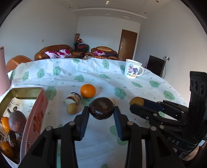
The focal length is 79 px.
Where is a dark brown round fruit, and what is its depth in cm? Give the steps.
Location: (101, 108)
Opposite edges: (88, 106), (113, 110)
Size in pixels = √((113 - 88)² + (110 - 106)²) = 25 px
Physical size ≈ 3.7 cm
Distance from the camera = focal length × physical size / size in pixels = 79 × 3.7 / 25 = 11.7 cm
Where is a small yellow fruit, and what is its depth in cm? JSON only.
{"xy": [71, 110], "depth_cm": 16.3}
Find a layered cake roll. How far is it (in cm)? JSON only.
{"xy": [73, 99], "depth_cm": 17.8}
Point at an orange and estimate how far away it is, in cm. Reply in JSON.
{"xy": [88, 90], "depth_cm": 22.1}
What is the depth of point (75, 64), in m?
0.39
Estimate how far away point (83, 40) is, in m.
3.90
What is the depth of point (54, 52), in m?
2.01
